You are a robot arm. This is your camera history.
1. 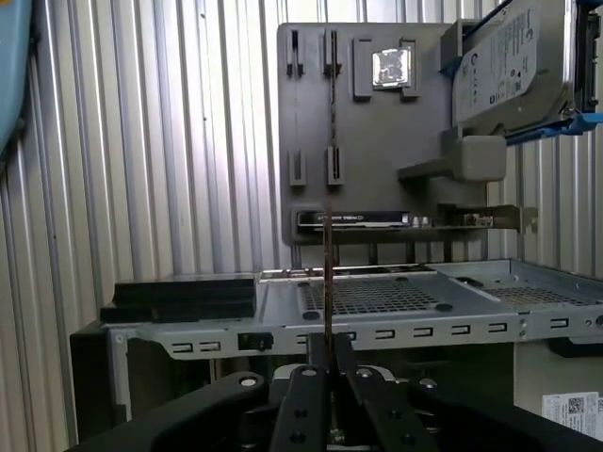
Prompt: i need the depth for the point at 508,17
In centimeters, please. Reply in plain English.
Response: Its depth is about 27.3cm.

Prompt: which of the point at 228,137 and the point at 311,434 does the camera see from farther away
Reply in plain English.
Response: I think the point at 228,137.

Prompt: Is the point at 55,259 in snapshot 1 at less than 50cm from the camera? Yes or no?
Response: yes

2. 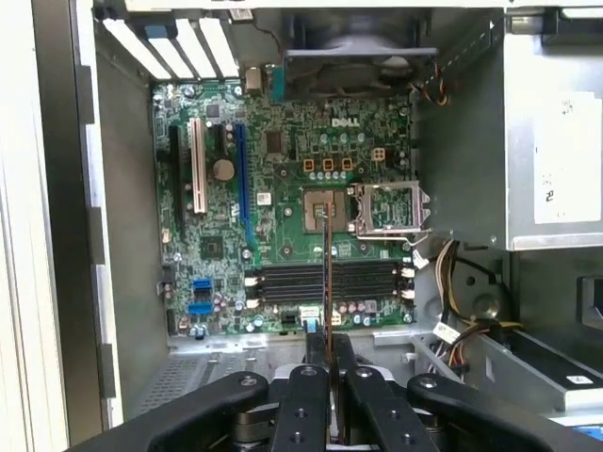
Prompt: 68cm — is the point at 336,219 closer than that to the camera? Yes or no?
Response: yes

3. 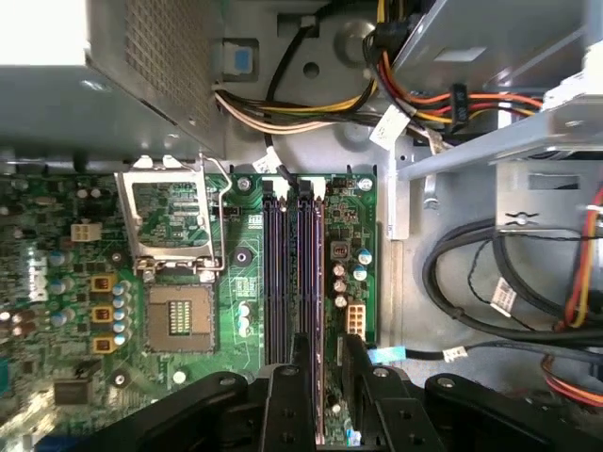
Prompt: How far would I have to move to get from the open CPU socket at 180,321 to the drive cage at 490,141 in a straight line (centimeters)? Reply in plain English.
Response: Close to 19.0cm.

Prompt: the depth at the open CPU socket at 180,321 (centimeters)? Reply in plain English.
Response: Its depth is about 22.4cm.

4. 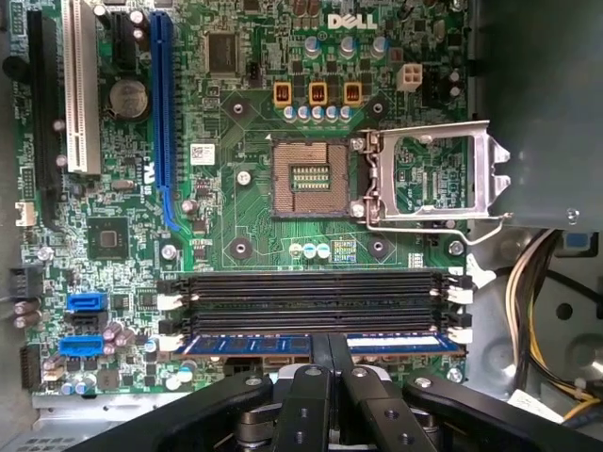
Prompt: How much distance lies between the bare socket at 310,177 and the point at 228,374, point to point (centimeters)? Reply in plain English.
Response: I'd say 11.4cm.

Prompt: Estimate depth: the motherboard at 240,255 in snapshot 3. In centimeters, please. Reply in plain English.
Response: I'd estimate 22.3cm.

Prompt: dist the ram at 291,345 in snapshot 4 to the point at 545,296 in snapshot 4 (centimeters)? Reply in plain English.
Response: Looks like 15.4cm.

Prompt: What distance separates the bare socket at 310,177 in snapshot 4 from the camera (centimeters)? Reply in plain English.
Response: Around 20.2cm.

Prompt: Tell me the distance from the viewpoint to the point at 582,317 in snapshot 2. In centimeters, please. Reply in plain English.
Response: That's 23.4cm.

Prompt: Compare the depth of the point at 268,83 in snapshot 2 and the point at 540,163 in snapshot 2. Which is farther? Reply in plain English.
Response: It's the point at 268,83 in snapshot 2.

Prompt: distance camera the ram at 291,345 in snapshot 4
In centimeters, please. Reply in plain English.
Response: That's 18.6cm.

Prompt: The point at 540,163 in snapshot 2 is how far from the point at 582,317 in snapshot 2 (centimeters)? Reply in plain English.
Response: About 10.3cm.

